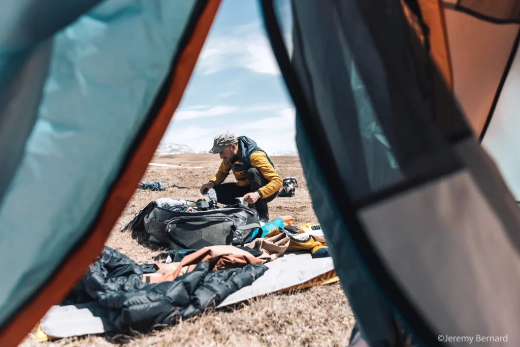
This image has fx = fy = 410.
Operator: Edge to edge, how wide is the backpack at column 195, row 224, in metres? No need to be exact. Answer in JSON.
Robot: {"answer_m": 0.35}
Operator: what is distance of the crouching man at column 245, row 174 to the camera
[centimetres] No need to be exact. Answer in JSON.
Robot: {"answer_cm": 414}
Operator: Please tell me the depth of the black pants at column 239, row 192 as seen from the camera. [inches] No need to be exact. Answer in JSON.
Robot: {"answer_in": 168}
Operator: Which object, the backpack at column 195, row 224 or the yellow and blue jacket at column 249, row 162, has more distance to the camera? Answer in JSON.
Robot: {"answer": "yellow and blue jacket"}
